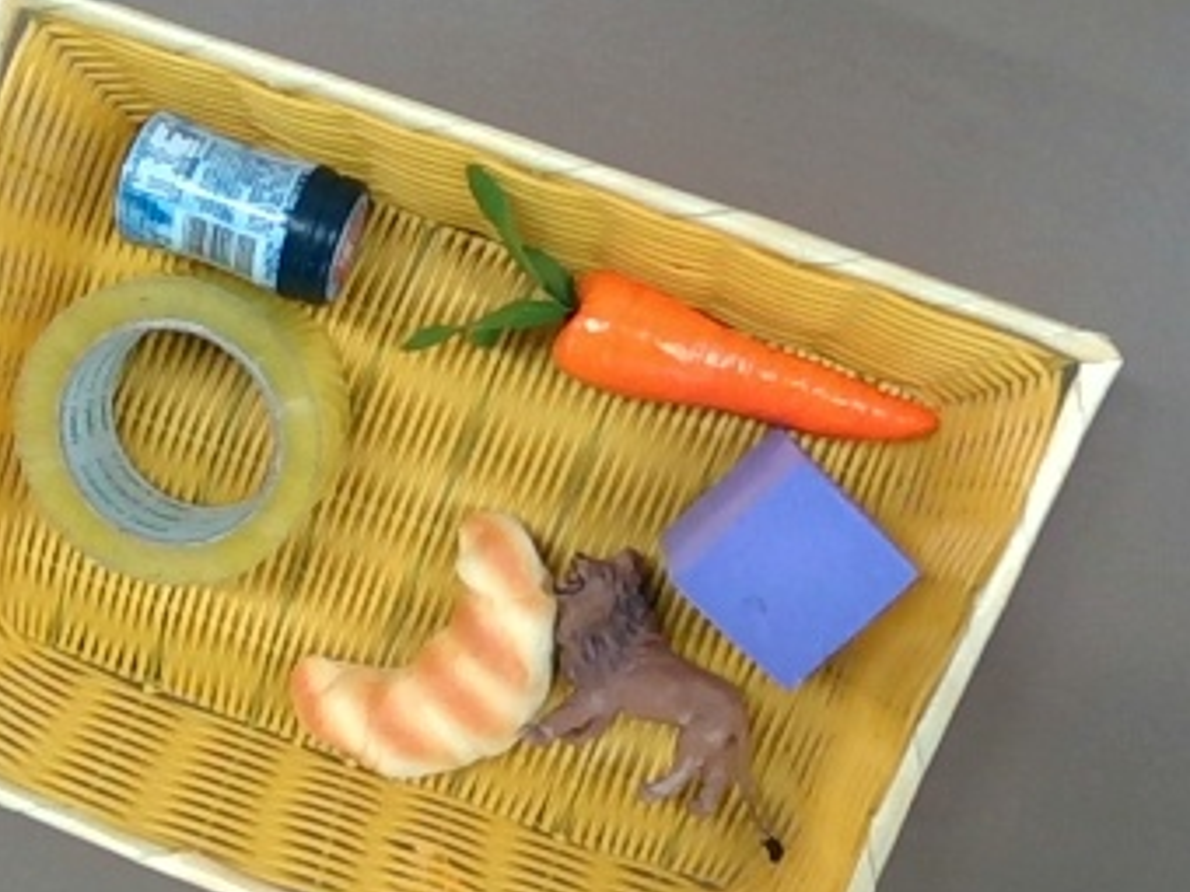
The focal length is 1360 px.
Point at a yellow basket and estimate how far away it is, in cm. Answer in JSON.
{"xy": [78, 694], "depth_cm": 54.2}
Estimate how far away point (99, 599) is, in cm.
54.7
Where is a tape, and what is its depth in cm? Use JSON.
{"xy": [99, 501], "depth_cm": 49.3}
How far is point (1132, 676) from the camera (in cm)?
52.8
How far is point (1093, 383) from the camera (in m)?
0.448
